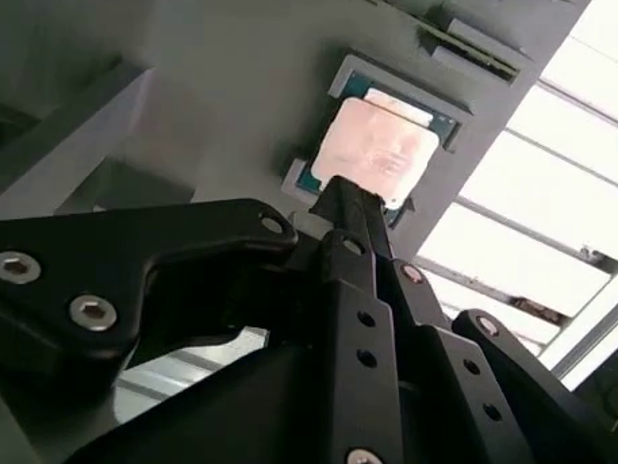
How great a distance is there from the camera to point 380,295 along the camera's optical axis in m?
0.122

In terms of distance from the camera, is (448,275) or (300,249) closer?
(300,249)

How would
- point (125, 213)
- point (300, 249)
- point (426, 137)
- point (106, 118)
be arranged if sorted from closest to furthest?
point (125, 213)
point (300, 249)
point (106, 118)
point (426, 137)

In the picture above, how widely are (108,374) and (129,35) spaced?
17.9 cm

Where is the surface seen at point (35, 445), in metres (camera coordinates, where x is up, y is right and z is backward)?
(-0.025, -0.032, -0.061)

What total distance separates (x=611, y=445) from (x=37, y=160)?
0.145 m

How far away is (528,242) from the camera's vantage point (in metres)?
0.262

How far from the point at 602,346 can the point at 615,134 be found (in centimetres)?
12.5

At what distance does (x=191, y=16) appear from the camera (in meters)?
0.208

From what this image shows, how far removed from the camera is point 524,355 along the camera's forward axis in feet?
0.364

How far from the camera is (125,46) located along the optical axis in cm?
21.5

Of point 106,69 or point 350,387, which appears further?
point 106,69

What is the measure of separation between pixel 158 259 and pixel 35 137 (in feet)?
0.287

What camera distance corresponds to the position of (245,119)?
228 mm

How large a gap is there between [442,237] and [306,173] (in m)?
0.079

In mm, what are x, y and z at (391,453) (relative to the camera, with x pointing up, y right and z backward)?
(-28, 10, -66)

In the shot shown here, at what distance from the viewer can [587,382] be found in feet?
4.553

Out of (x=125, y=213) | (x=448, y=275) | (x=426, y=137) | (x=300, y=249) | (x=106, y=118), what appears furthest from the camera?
(x=448, y=275)

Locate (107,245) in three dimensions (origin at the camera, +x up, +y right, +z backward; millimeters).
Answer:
(-2, -32, -84)

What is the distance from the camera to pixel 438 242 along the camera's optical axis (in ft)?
0.863

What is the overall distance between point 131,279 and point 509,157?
201 mm

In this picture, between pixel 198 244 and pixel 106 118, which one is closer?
pixel 198 244

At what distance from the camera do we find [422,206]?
24.5 centimetres
